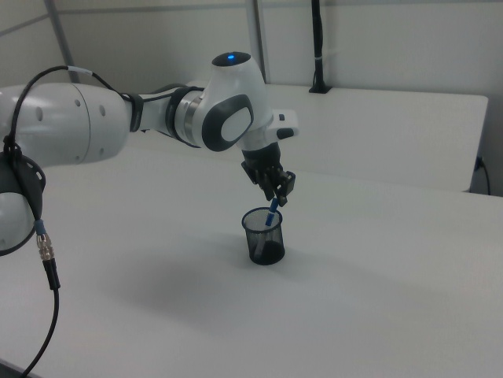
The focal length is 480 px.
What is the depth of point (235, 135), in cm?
81.9
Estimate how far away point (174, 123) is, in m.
0.835
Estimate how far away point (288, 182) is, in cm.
96.0
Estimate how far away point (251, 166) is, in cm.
95.8
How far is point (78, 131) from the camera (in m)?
0.608
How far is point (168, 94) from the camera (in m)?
0.850
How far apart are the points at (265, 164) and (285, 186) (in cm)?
6.4
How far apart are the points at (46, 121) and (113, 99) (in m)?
0.099
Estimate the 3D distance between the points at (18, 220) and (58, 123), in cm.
13.3
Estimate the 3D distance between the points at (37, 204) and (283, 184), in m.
0.525
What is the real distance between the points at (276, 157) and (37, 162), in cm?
48.1
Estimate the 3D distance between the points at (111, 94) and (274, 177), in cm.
41.8
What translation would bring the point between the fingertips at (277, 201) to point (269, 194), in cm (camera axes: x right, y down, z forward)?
-1.8, -1.6, 0.1
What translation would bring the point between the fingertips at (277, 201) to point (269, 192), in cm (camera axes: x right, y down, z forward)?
-1.6, -1.9, 0.1
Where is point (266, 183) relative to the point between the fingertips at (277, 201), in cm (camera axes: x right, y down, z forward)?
-2.3, -4.0, -1.6
